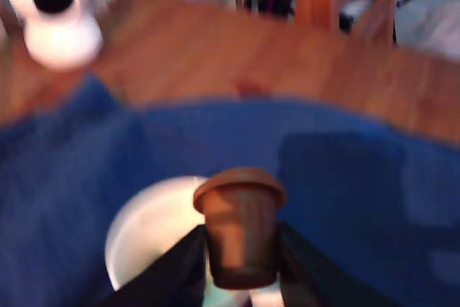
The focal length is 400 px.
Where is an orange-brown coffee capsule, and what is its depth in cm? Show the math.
Position in the image: (240, 224)
Endpoints: (231, 169), (262, 287)
Size in pixels = sqrt((262 - 231)**2 + (287 - 169)**2) = 122 px
Physical size ~ 3.4 cm
Depth = focal length * physical size / size in pixels = 400 * 3.4 / 122 = 11.1 cm
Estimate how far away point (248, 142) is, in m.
0.33
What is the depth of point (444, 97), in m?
0.41
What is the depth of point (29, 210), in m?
0.27
